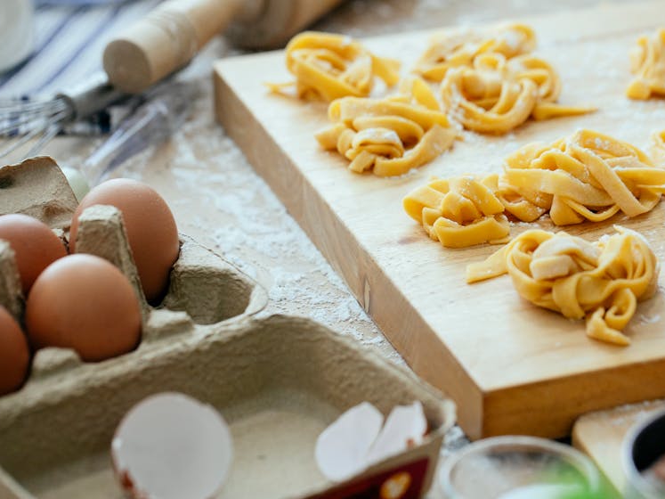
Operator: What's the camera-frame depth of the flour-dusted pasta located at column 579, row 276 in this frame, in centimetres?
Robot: I'd estimate 67.8 cm.
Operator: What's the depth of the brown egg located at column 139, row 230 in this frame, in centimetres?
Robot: I'd estimate 67.2 cm.
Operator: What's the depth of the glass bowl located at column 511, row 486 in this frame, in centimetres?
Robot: I'd estimate 56.2 cm.
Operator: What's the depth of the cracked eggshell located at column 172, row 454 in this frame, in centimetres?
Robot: I'd estimate 56.6 cm.
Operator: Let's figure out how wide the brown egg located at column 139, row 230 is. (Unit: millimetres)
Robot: Probably around 46 mm.
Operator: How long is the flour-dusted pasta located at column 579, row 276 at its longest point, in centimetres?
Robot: 8.2 cm.
